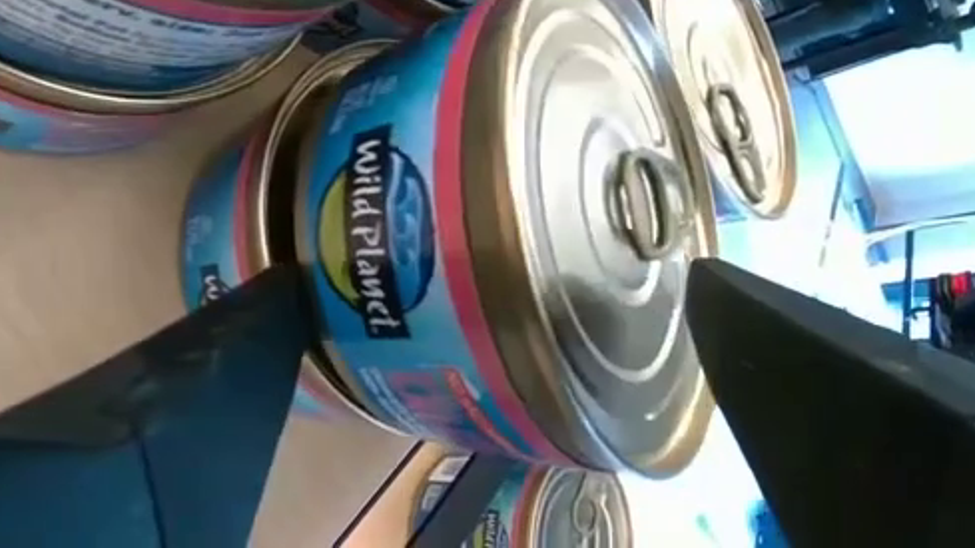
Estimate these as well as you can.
Give the distance from the end effector fingertips to the can at (501, 238). Use m.
Answer: 0.024 m
